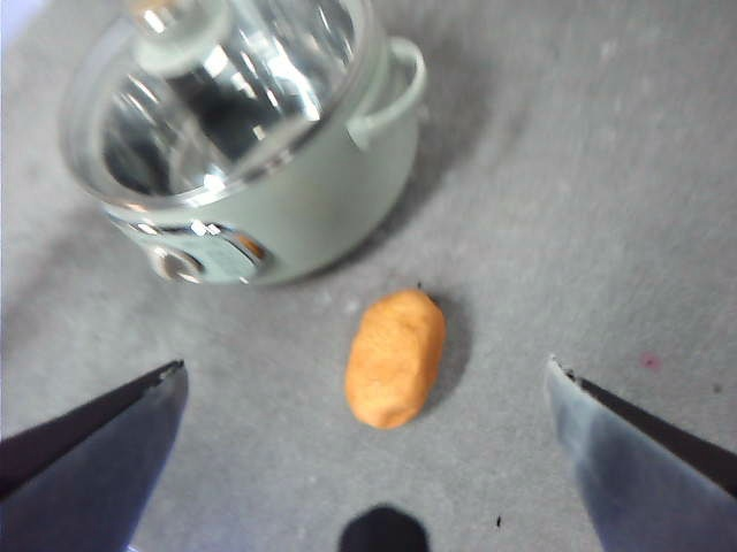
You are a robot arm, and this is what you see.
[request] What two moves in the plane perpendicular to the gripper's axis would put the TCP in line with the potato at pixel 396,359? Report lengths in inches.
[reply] 0.5 inches right, then 3.5 inches down
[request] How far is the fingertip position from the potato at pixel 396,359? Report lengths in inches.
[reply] ~7.2 inches
